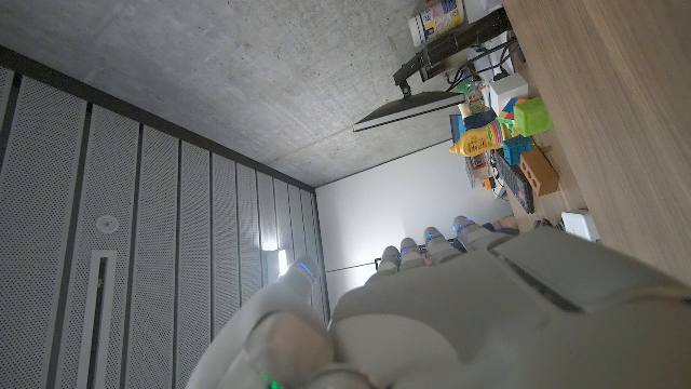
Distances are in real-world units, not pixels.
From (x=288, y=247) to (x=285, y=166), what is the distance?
0.672 meters

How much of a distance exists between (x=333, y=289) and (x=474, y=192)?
1.556 metres

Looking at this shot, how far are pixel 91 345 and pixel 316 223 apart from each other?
1.841 metres

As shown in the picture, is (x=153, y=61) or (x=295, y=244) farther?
(x=295, y=244)

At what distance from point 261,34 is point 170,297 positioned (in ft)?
4.053

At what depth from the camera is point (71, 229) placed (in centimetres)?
95.3

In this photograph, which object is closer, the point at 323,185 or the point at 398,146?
the point at 398,146

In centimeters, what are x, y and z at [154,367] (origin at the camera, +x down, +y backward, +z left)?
(67.3, -108.6, 87.0)

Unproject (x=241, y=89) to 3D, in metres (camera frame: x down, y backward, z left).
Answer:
(-0.581, -1.289, 0.568)

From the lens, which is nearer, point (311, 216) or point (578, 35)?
point (578, 35)

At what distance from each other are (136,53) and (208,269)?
3.365 feet

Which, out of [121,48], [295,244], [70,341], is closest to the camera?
[70,341]

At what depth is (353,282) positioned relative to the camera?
2.330m

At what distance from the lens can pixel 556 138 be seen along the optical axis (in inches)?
19.83

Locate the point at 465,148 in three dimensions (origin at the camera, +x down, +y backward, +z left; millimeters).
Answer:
(-191, -856, -427)

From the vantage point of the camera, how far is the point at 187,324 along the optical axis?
1.247 m

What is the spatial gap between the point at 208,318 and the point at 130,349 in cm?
36.0

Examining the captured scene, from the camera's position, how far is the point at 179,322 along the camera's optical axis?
48.02 inches

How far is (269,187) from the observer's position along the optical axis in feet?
6.782

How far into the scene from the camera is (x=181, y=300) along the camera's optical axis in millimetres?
1251

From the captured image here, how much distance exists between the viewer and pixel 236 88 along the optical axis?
1277mm

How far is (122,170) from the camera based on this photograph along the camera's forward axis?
3.772 ft

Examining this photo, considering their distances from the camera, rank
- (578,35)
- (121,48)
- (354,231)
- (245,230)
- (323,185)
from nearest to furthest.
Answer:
(578,35) → (121,48) → (245,230) → (354,231) → (323,185)
